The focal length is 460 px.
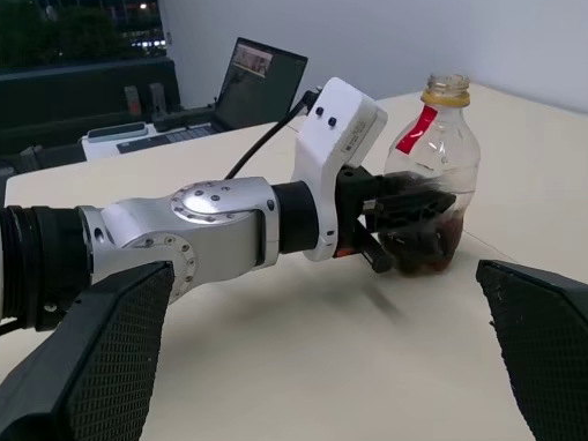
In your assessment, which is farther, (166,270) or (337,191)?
(337,191)

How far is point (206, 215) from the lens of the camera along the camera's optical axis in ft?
0.85

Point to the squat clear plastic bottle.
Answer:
(439, 174)

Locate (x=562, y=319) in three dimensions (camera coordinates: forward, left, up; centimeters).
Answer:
(7.5, -4.4, -1.6)

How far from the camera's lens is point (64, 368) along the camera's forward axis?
59 mm

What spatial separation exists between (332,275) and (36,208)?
215mm

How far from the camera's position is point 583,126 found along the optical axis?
634 millimetres

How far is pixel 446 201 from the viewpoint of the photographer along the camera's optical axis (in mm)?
323

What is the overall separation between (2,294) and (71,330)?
0.18 metres

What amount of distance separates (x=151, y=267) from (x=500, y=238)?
0.37 m

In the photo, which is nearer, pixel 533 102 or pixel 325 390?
pixel 325 390

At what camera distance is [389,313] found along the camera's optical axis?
1.054 ft

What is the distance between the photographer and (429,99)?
1.027 feet

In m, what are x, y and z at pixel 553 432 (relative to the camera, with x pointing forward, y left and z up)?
(0.076, -0.043, -0.036)

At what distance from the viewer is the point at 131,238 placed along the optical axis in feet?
0.76

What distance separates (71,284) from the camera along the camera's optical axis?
225mm

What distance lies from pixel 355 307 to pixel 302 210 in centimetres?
8.9
